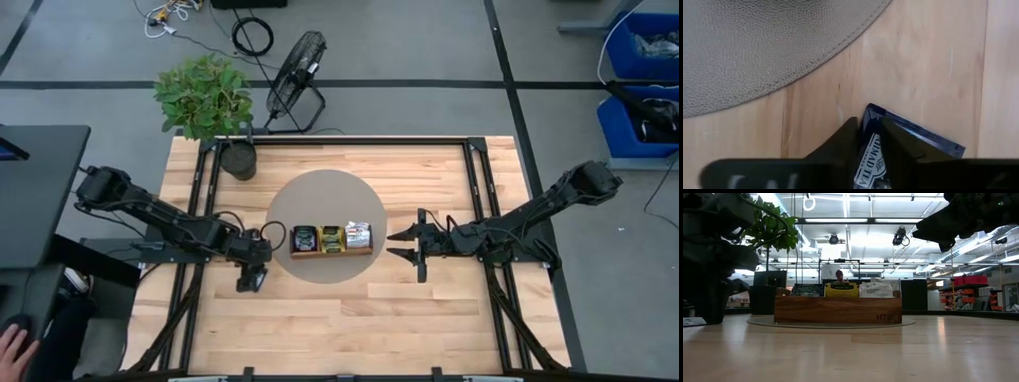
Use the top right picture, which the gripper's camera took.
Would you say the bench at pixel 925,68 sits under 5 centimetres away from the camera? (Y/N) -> N
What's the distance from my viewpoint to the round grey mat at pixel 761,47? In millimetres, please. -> 85 millimetres
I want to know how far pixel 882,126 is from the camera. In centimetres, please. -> 9.2 centimetres
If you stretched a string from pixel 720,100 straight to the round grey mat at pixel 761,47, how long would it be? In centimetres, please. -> 3.3 centimetres
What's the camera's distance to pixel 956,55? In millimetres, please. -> 102 millimetres
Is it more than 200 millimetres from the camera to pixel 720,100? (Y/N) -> N
